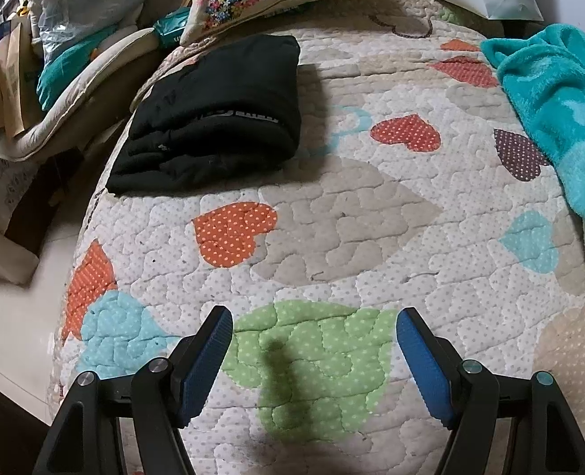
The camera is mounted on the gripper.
Q: Is it pixel (259, 55) or the heart quilt at (353, 215) that's closer to the camera?
A: heart quilt at (353, 215)
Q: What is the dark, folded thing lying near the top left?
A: A folded black cloth
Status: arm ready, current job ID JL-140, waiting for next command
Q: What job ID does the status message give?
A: JL-140
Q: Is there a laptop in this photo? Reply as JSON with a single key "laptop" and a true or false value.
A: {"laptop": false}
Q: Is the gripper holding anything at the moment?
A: No, it's empty
